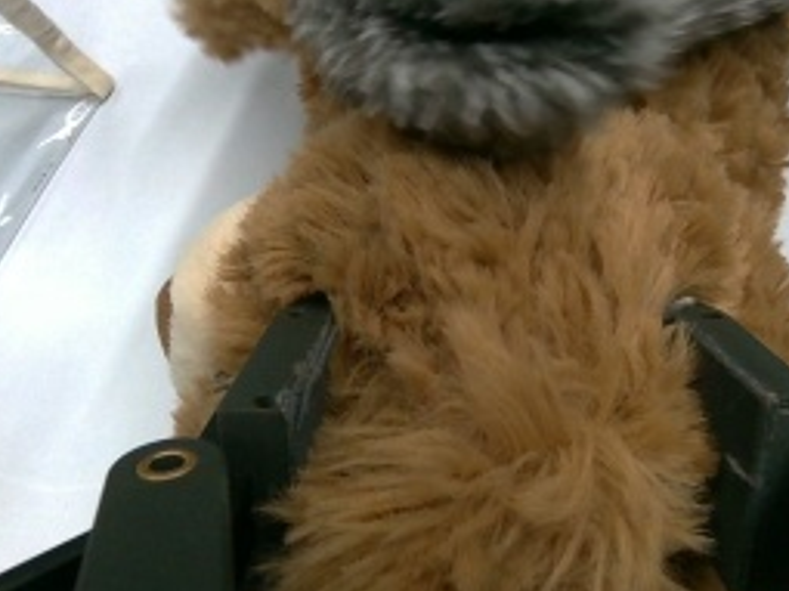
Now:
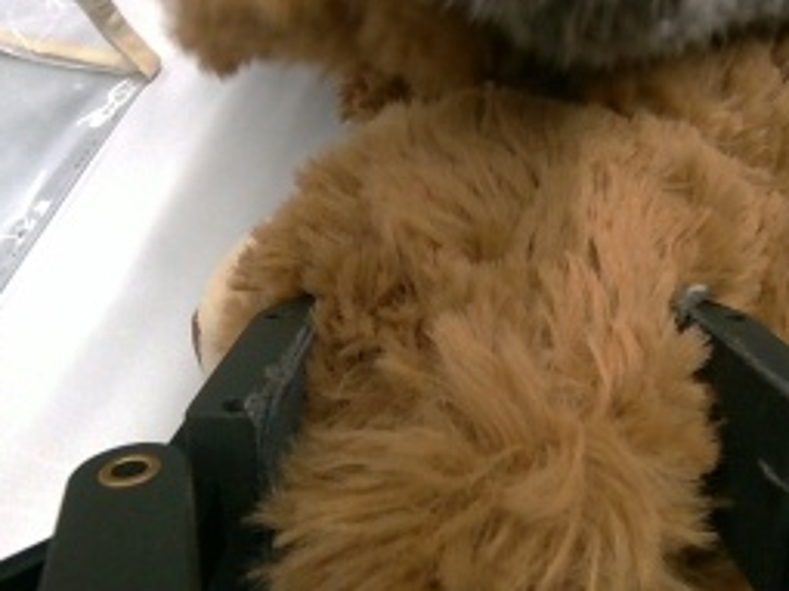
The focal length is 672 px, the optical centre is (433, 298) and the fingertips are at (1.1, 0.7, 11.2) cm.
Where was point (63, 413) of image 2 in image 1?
[26, 431]
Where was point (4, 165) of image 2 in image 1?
out of view
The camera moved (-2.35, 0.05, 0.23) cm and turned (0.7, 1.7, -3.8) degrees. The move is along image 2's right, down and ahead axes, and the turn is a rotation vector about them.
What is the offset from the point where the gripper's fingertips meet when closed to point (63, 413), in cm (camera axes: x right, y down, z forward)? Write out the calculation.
Same point in image 1: (26, 431)
Lens distortion: small
Corrected for the turn = (26, 431) rotated by (-0.7, -1.7, 3.8) degrees = (-11, 414)
Shift in x = -11 − 63 = -74 px
Pixels from centre = -11 − 433 = -444 px
Depth = (focal length × move right − pixels from centre × move ahead) / shift = (672 × (-2.35) − (-444) × 0.23) / (-74) = (-1579.2 − (-102.12)) / (-74) = -1477.08 / (-74) = 20.0 cm
Right of the camera = (x − centre x) × depth / focal length = (63 − 433) × 20.0 / 672 = -11.0 cm
Down from the camera = (y − centre y) × depth / focal length = (413 − 298) × 20.0 / 672 = 3.4 cm
Offset = (right, down, depth) − fingertips = (-11.0, 3.4, 20.0) − (1.1, 0.7, 11.2) = (-12.1, 2.7, 8.8) cm
Between the fingers? no
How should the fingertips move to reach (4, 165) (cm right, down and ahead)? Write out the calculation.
Same point in image 1: out of view, so can't triangulate
Depth ≈ 24.0 cm
Right of the camera ≈ -15.5 cm
Down from the camera ≈ -4.8 cm
Offset = (right, down, depth) − fingertips = (-15.5, -4.8, 24.0) − (1.1, 0.7, 11.2) = (-16.6, -5.5, 12.8) cm
Between the fingers? no
